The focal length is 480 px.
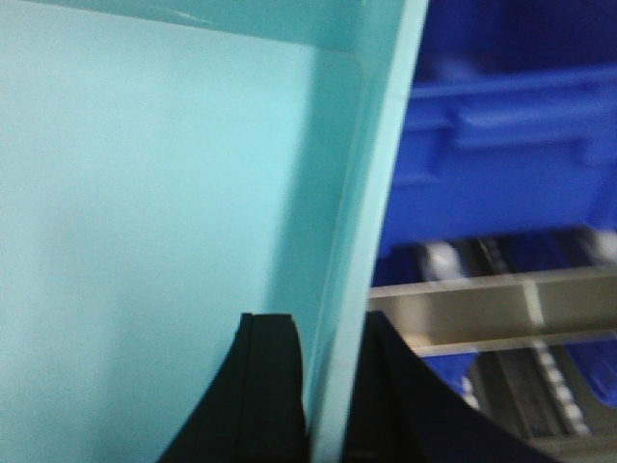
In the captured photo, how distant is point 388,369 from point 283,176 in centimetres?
11.4

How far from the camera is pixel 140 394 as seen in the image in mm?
175

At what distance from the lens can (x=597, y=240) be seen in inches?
18.17

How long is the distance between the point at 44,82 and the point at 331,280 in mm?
141

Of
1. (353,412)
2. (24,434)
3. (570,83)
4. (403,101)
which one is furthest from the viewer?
(570,83)

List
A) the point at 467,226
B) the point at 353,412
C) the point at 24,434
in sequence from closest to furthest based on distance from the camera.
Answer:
1. the point at 353,412
2. the point at 24,434
3. the point at 467,226

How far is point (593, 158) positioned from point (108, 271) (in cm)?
33.8

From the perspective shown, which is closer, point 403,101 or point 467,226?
point 403,101

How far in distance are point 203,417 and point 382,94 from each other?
9.2 centimetres

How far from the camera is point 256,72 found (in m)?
0.197

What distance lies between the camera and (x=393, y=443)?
7.3cm

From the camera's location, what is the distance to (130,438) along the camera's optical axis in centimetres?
16.8

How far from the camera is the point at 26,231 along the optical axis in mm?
183

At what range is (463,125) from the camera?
307mm

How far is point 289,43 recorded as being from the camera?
19.9cm

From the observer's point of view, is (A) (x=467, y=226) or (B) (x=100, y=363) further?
(A) (x=467, y=226)

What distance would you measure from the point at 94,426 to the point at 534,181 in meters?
0.333

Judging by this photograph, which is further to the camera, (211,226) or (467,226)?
(467,226)

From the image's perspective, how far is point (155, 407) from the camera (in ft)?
0.568

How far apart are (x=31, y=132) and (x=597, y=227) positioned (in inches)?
16.41

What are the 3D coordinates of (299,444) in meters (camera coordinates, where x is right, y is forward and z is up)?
(-0.001, 0.072, -0.034)

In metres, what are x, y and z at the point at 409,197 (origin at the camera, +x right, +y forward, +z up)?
(0.078, 0.365, 0.014)

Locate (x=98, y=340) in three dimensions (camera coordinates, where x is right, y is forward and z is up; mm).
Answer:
(-79, 180, -47)
